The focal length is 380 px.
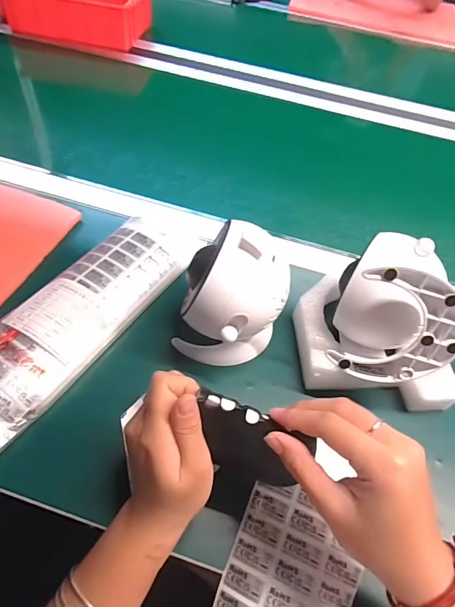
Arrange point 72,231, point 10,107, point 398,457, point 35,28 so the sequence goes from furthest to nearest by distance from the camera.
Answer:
point 10,107
point 35,28
point 72,231
point 398,457

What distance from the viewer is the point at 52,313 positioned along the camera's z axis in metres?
0.385

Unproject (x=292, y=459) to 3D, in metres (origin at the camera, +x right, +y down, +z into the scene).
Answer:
(0.042, 0.100, 0.244)

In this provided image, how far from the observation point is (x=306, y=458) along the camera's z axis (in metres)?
0.243

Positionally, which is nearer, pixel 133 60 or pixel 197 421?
pixel 197 421

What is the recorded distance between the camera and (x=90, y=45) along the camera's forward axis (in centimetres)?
85.5

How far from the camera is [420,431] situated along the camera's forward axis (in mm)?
388

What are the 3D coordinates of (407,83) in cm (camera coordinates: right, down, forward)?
(54.1, -66.0, 114.2)

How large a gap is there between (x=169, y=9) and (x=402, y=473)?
1415 millimetres

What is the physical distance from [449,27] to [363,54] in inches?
9.34

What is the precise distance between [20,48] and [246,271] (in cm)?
94.2

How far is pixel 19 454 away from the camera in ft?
1.114

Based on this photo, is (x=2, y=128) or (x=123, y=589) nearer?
(x=123, y=589)

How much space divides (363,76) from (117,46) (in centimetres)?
77.7

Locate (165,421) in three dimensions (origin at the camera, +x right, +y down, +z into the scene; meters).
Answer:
(-0.041, 0.078, 0.249)

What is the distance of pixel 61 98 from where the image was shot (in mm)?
1012

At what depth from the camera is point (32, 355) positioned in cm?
36.2

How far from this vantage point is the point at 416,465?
8.68 inches

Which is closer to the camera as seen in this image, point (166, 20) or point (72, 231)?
point (72, 231)

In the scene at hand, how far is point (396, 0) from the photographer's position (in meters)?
1.228

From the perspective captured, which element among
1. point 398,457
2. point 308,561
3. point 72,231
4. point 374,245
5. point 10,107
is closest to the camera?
point 398,457

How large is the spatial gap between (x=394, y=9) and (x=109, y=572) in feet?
5.079

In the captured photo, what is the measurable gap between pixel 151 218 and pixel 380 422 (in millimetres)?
368
